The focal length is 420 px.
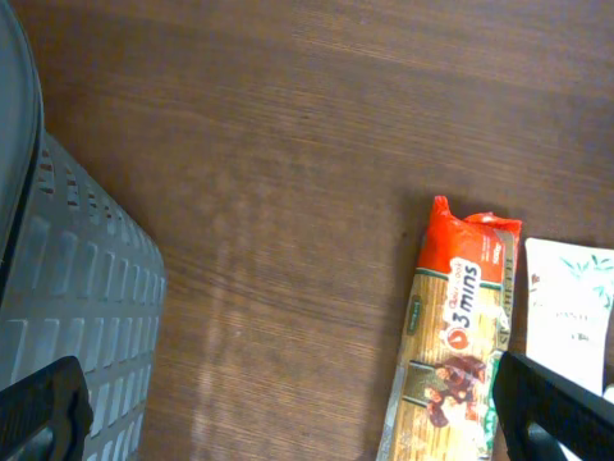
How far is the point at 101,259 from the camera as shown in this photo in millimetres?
216

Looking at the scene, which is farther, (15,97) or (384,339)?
(384,339)

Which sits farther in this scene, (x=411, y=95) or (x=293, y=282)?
(x=411, y=95)

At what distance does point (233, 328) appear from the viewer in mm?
371

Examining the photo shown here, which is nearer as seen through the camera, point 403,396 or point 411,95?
point 403,396

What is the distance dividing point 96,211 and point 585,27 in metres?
0.503

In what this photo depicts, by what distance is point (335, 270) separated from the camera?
0.383m

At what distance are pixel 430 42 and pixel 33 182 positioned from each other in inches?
16.50

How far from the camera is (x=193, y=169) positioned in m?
0.406

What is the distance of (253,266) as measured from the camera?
384mm

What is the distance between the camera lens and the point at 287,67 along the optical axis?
43.2 cm

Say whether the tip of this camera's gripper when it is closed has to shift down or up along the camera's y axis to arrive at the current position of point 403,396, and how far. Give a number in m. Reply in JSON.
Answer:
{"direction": "down", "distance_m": 0.099}

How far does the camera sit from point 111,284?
23.6cm

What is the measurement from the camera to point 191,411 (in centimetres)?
35.6

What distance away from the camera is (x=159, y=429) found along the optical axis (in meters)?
0.353

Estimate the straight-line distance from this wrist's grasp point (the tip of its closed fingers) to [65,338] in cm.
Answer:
13.8

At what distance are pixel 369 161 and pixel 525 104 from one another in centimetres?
16.9

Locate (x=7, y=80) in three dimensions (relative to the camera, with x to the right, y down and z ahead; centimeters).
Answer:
(-9.1, -4.6, 12.2)

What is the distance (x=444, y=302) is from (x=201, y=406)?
224mm

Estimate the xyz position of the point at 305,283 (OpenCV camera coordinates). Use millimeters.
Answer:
(-2, 49, 380)

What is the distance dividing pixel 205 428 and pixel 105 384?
0.139 m

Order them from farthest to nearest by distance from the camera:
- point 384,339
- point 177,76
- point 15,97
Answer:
point 177,76
point 384,339
point 15,97

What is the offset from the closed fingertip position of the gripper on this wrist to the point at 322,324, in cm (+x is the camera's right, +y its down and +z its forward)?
(1.8, 5.0, 27.7)

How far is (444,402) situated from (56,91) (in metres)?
0.476

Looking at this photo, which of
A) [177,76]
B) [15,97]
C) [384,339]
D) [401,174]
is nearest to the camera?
[15,97]

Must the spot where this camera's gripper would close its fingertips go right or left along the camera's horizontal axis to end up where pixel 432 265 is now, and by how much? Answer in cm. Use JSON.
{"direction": "right", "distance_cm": 10.7}

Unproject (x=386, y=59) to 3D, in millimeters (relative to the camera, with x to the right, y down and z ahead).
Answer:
(83, -177, 433)
